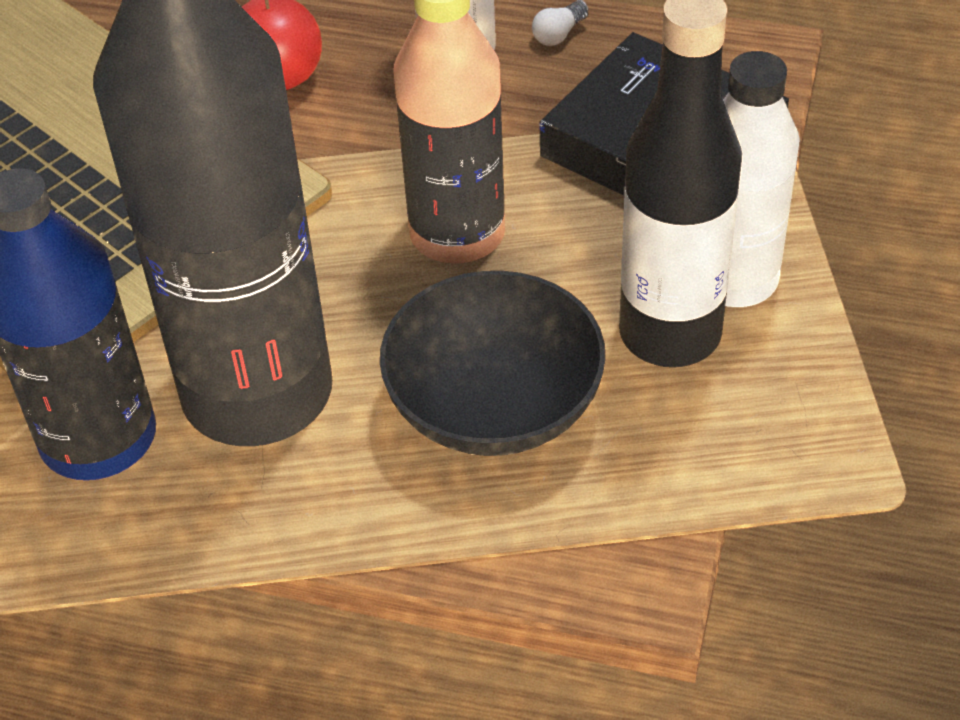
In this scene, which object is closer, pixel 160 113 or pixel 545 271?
pixel 160 113

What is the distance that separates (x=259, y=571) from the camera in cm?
87.6

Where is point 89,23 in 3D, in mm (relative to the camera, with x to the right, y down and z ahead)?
(-270, -233, 1158)

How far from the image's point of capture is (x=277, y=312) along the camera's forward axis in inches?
33.83

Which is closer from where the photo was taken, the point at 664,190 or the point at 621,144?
the point at 664,190

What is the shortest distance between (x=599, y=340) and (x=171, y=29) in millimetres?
302

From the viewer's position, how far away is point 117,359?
86.9 centimetres

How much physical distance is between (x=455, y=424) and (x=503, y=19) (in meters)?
0.365

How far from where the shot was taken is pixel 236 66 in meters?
0.753

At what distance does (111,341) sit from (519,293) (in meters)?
0.235

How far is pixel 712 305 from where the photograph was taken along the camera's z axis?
0.925m

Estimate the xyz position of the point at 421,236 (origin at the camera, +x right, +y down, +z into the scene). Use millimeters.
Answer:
(-35, -74, 1008)

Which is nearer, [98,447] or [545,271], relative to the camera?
[98,447]

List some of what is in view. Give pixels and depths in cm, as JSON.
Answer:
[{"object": "bottle", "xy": [67, 339], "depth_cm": 83.3}]

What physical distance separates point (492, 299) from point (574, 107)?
0.543 ft

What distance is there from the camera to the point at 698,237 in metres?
0.876

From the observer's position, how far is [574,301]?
935 millimetres

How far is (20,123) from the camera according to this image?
1092mm
